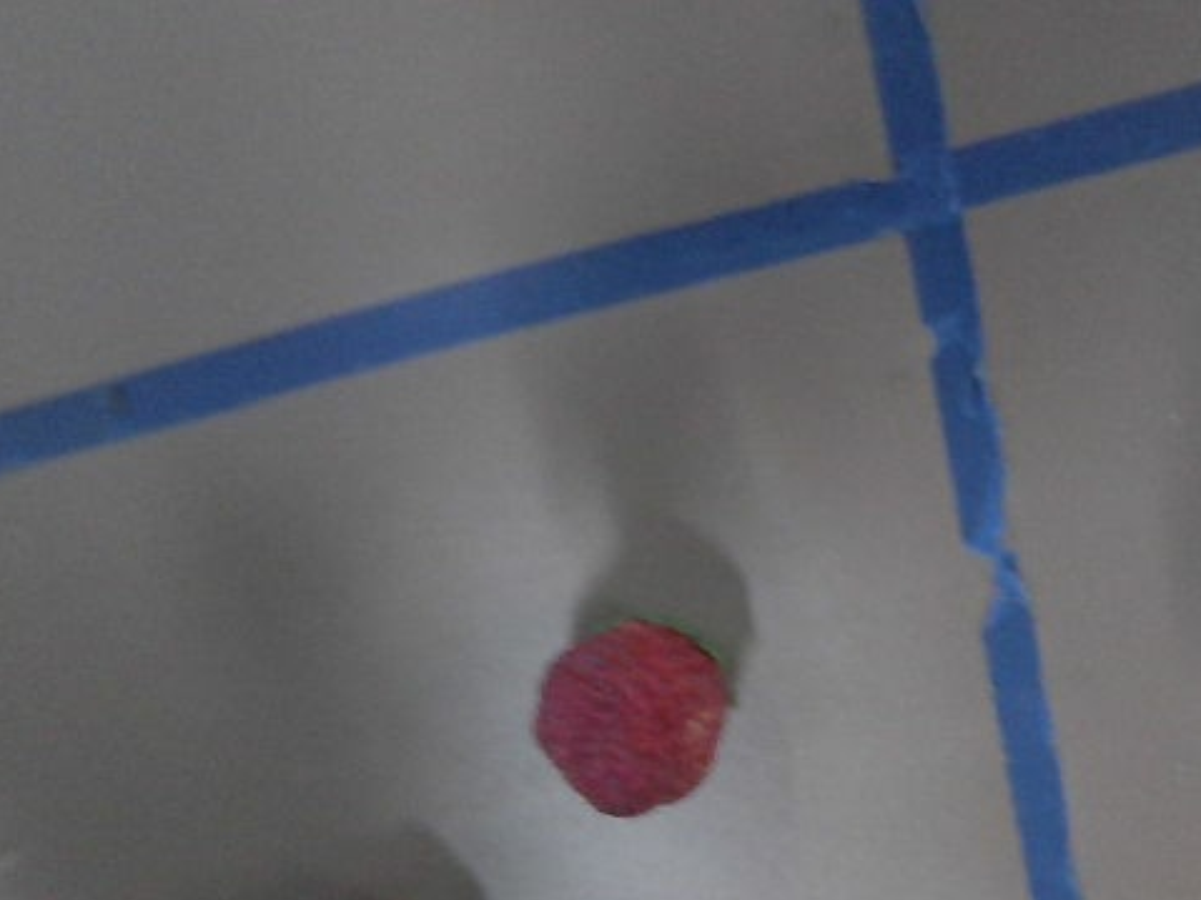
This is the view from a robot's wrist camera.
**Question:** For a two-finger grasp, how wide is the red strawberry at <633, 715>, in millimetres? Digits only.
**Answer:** 29

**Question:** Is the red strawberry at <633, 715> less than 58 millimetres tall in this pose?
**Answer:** yes

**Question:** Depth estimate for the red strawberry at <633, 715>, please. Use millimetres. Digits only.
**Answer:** 177

